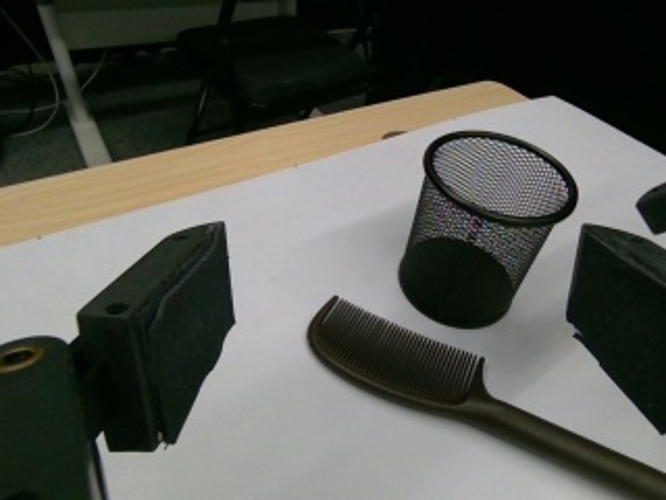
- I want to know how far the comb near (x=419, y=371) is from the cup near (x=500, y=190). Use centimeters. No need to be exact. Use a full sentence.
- The vector from the comb near (x=419, y=371) to the cup near (x=500, y=190) has a length of 13 centimeters.
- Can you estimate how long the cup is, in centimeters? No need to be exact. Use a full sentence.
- The estimated length of the cup is 13 centimeters.
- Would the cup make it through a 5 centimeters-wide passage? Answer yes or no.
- no
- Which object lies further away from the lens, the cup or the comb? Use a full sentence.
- Of the cup and the comb, the one farther from the camera is the cup.
